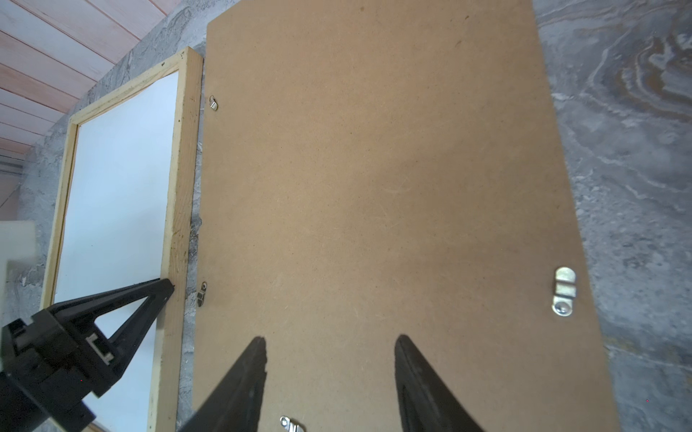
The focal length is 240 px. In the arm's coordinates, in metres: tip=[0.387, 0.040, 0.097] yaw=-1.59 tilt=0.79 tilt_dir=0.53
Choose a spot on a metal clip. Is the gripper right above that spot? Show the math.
Metal clip: at (566, 276)
Where the gripper would land: (381, 310)
Gap right in the picture ≈ 0.099 m
Gap up in the picture ≈ 0.024 m
Picture right, in the arm's axes = (cos(yaw), sin(yaw)) = (cos(-1.59), sin(-1.59)) = (-0.019, -1.000)
Picture up, in the arm's axes = (-sin(yaw), cos(yaw)) = (1.000, -0.019)
Move = gap right × picture right + gap up × picture up = 0.099 × (-0.019, -1.000) + 0.024 × (1.000, -0.019) = (0.022, -0.099) m
Goal = tip + move = (0.387, 0.040) + (0.022, -0.099) = (0.409, -0.059) m
Length of the move = √(0.022² + (-0.099)²) = 0.101 m
Lined up (within 0.02 m)? 0.101 ≥ 0.02, so no
